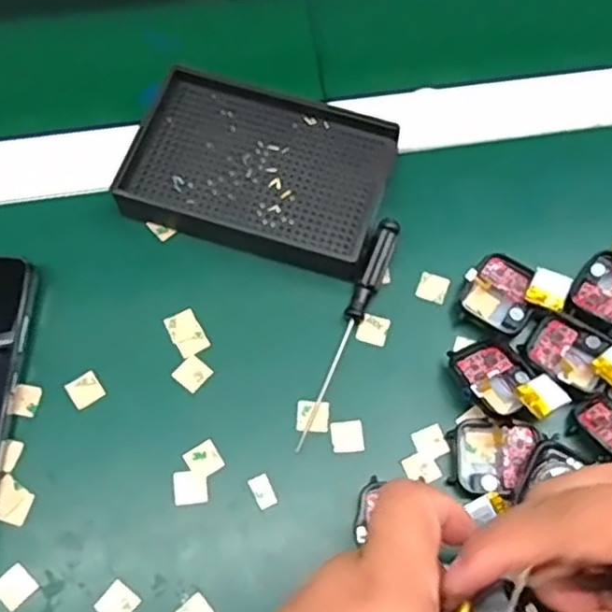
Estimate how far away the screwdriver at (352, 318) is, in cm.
36.6
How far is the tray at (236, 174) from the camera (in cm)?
39.5
